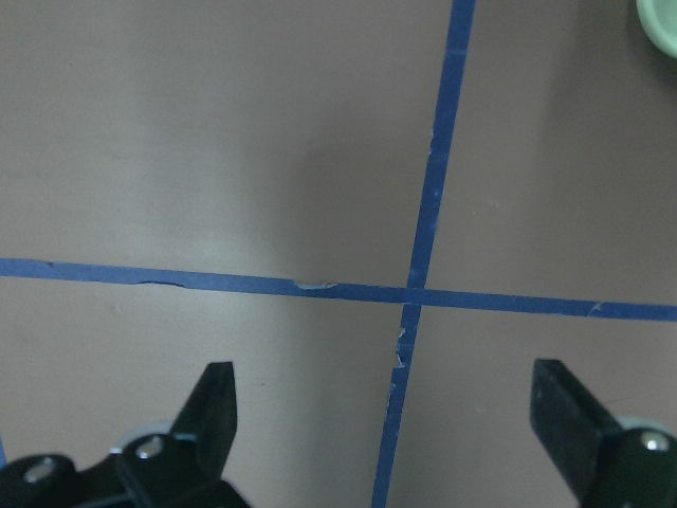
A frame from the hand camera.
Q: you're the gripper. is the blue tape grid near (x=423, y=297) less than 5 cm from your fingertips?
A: Nope
